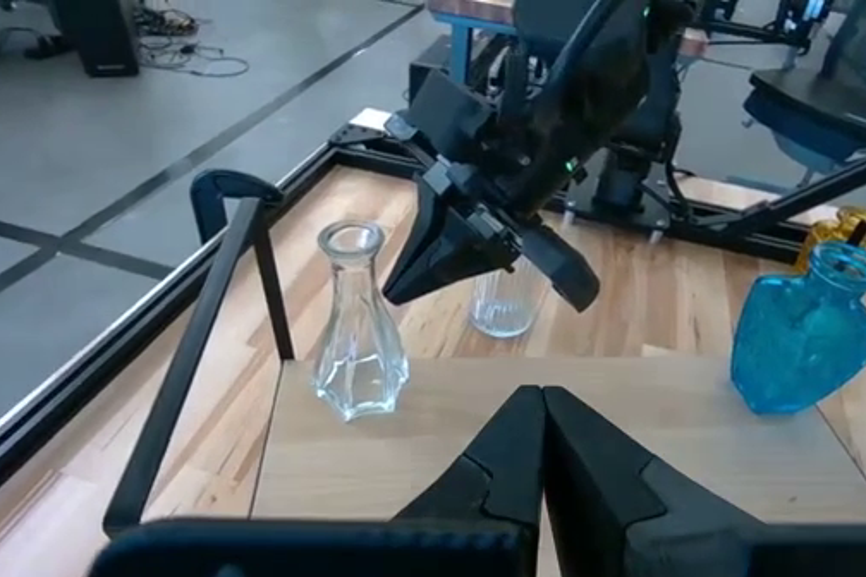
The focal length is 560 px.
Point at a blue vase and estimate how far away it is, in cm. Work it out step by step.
Pixel: (811, 335)
Endpoints: (777, 274), (845, 382)
Size in pixels = √((845 - 777)² + (382 - 274)²) = 128 px
True size ≈ 8.7 cm
Distance from the camera = focal length · true size / size in pixels = 560 · 8.7 / 128 = 38.1 cm
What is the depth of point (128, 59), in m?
3.000
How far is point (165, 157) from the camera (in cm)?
241.0
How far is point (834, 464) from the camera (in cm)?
39.0
